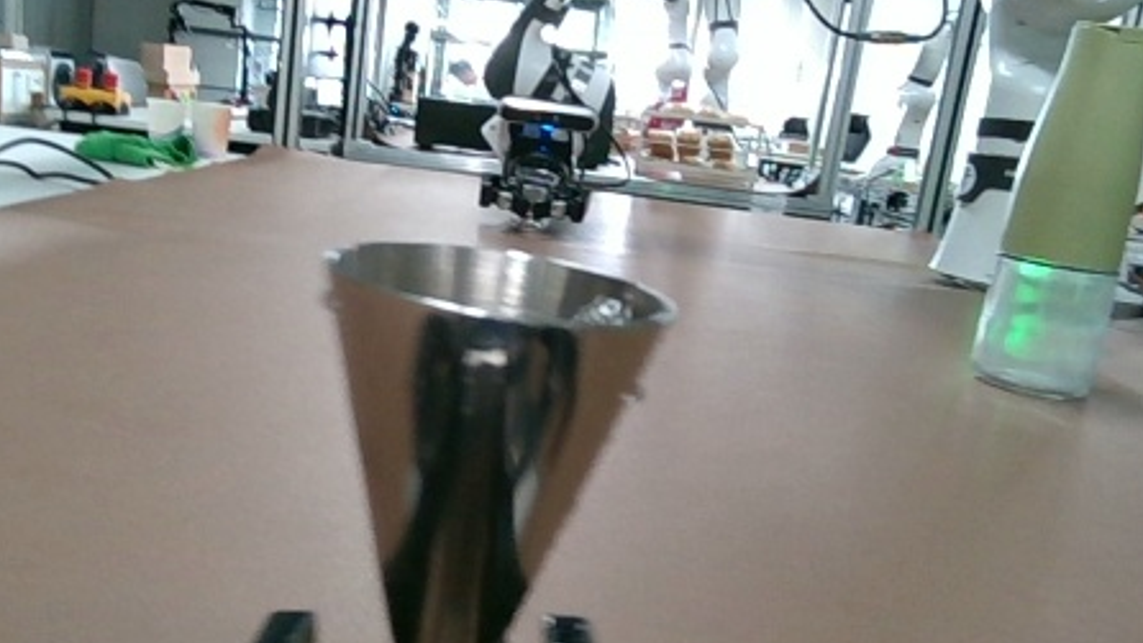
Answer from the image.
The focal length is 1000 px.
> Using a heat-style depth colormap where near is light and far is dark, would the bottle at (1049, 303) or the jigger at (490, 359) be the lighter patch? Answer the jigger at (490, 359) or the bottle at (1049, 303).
the jigger
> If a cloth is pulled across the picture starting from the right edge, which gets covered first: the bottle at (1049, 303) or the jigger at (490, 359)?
the bottle
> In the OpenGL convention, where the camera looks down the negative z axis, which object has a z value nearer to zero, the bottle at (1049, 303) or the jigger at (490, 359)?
the jigger
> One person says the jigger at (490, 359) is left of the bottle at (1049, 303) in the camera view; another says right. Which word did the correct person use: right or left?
left
